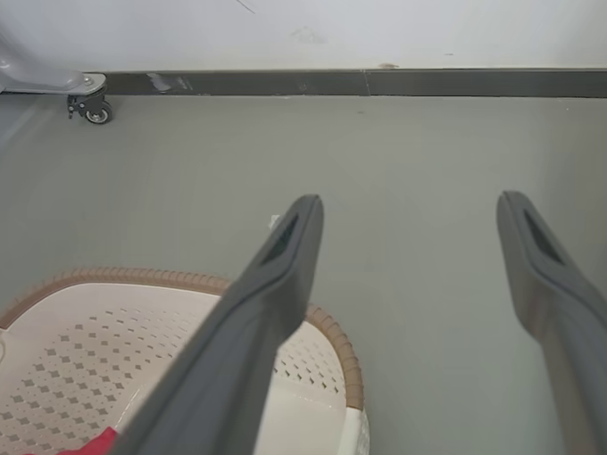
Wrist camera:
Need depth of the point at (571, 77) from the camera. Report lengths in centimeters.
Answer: Approximately 50.6 cm
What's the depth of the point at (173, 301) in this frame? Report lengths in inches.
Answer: Approximately 14.6 in
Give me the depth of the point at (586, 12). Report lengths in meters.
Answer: Approximately 0.434 m
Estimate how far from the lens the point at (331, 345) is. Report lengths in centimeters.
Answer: Approximately 28.3 cm
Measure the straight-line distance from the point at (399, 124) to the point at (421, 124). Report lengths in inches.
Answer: Approximately 1.2 in
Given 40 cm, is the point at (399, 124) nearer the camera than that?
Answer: No
